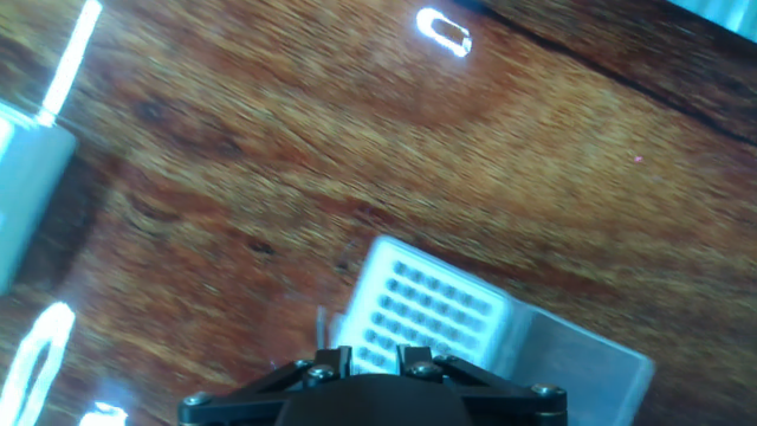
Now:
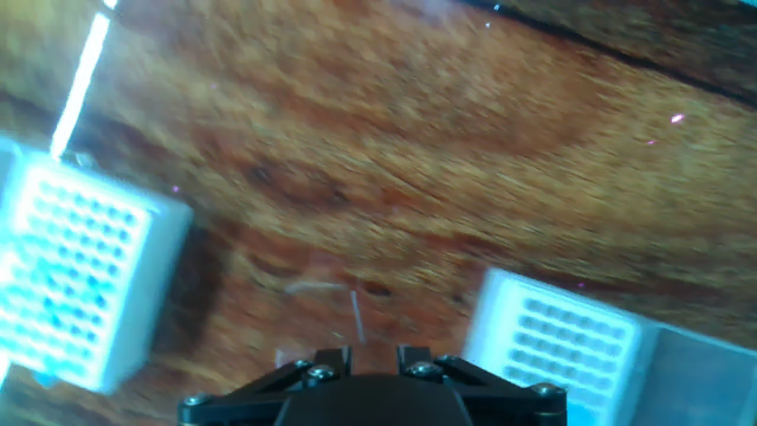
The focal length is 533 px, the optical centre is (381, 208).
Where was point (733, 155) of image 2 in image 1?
[640, 151]
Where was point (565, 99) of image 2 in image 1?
[475, 74]
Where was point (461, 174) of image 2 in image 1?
[360, 137]
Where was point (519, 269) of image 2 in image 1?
[409, 241]
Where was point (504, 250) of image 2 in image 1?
[396, 220]
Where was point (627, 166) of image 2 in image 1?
[530, 149]
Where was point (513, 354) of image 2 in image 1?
[377, 318]
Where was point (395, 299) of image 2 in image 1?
[276, 259]
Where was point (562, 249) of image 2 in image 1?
[455, 226]
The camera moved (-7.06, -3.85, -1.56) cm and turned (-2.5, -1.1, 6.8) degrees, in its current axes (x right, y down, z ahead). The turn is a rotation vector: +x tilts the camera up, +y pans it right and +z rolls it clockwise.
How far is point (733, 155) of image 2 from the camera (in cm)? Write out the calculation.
In image 1: (640, 151)
Lens distortion: small
Corrected for the turn = (640, 151) rotated by (2.5, 1.1, -6.8) degrees = (644, 95)
Shift in x = 644 − 733 = -89 px
Pixels from centre = 644 − 381 = 263 px
Depth = (focal length × move right − pixels from centre × move ahead) ÷ shift = (533 × (-7.06) − 263 × (-1.56)) ÷ (-89) = (-3762.98 − (-410.28)) ÷ (-89) = -3352.7 ÷ (-89) = 37.7 cm
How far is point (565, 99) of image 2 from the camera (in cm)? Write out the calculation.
In image 1: (475, 74)
Lens distortion: small
Corrected for the turn = (475, 74) rotated by (2.5, 1.1, -6.8) degrees = (469, 38)
Shift in x = 469 − 565 = -96 px
Pixels from centre = 469 − 381 = 88 px
Depth = (focal length × move right − pixels from centre × move ahead) ÷ shift = (533 × (-7.06) − 88 × (-1.56)) ÷ (-96) = (-3762.98 − (-137.28)) ÷ (-96) = -3625.7 ÷ (-96) = 37.8 cm
